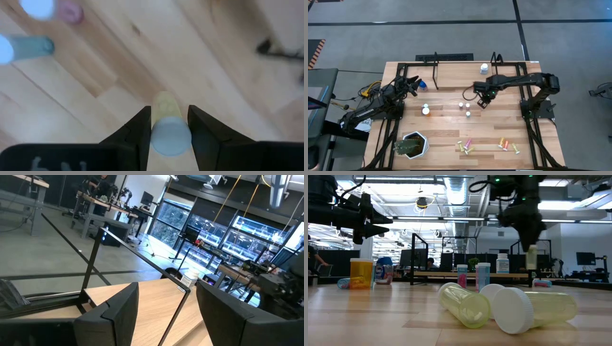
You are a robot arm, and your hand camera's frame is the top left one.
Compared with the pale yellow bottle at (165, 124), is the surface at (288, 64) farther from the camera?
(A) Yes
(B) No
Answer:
A
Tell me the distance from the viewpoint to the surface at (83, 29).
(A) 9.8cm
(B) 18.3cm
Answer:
B
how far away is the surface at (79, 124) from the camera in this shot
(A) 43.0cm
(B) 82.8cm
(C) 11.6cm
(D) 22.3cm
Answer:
D
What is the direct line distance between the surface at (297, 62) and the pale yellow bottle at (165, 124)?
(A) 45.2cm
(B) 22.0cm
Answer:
B
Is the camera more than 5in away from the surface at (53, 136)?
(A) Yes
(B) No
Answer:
A
